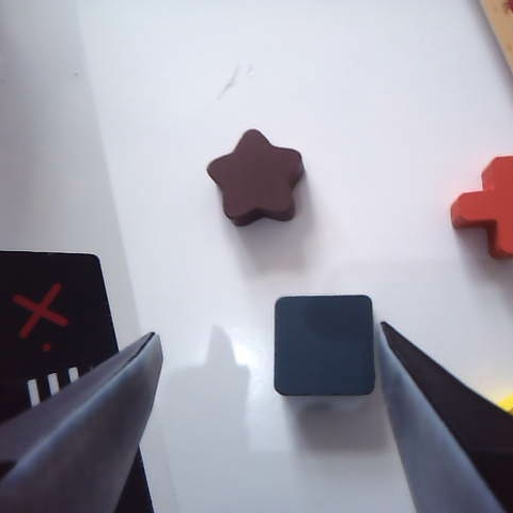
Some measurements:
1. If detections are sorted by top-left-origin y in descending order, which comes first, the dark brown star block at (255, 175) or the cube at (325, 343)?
The cube.
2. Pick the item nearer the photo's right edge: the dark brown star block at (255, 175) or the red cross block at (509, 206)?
The red cross block.
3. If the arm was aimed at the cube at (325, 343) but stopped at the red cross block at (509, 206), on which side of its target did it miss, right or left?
Right.
